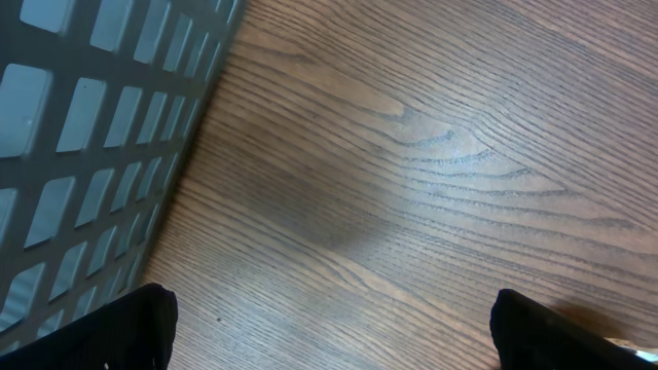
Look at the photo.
[request] How far from the camera would you say the spot at pixel [342, 248] is?
[reply] about 26.0 cm
[request] How far is the spot at pixel [138, 206] from the spot at pixel [344, 253]?
[reply] about 14.6 cm
[request] Say whether the spot at pixel [181, 215] is located less than 41 cm from the camera that shot this.
[reply] yep
[request] Camera-to-spot at pixel [146, 184] range?
[reply] about 18.8 cm
[request] What distance separates the spot at pixel [110, 307] from the spot at pixel [342, 248]?
[reply] about 19.5 cm
[request] Which sits further from the lens, the spot at pixel [138, 206] or the spot at pixel [192, 298]?
[reply] the spot at pixel [192, 298]
[request] What's the camera depth reading for the spot at pixel [110, 307]?
[reply] about 7.5 cm
[request] What's the distance from my viewpoint to the spot at pixel [344, 253]?
[reply] about 26.0 cm
